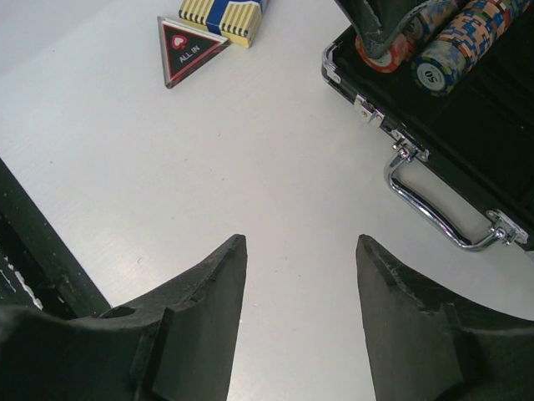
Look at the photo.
Q: lateral offset of the silver handle near (505, 233) from the end effector's fingertips. Answer: Right 0.151 m.
Please find the distance between the case near (532, 96) and the gripper's fingertips. Answer: Approximately 0.275 m.
What distance is the silver handle near (505, 233) from the camera at? Answer: Approximately 0.267 m.
